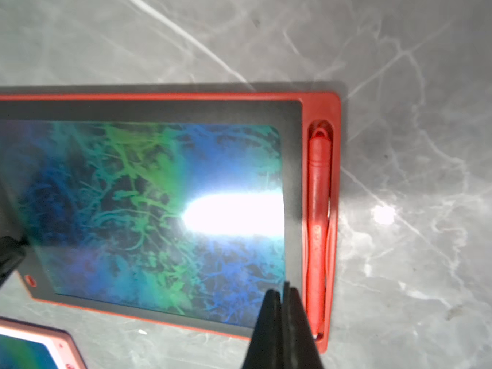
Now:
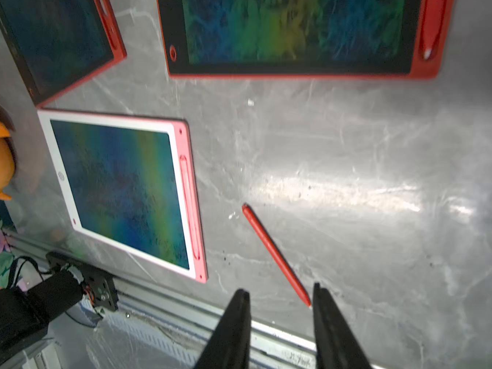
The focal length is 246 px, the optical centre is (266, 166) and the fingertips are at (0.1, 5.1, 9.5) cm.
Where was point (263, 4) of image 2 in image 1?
[134, 264]
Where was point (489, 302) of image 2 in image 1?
out of view
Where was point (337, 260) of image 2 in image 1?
out of view
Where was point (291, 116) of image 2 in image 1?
[191, 349]
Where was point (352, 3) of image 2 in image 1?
[234, 285]
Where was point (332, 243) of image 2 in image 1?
out of view
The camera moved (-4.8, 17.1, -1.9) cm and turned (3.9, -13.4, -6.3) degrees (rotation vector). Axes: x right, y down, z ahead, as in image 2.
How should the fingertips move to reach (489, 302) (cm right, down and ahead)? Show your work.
Match in image 1: out of view, so can't triangulate
Estimated depth ≈ 17.4 cm
Right of the camera ≈ 15.9 cm
Down from the camera ≈ 9.1 cm
From the fingertips = (right, down, depth) - fingertips = (15.9, 9.1, 17.4) - (0.1, 5.1, 9.5) = (15.8, 4.0, 7.9) cm
Would the fingertips close on that exact spot? no
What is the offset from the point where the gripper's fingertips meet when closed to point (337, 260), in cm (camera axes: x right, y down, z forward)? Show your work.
Match in image 1: out of view, so can't triangulate
Estimated depth ≈ 21.8 cm
Right of the camera ≈ 6.3 cm
Down from the camera ≈ 7.9 cm
From the fingertips = (right, down, depth) - fingertips = (6.3, 7.9, 21.8) - (0.1, 5.1, 9.5) = (6.2, 2.8, 12.3) cm
Would the fingertips close on that exact spot? no
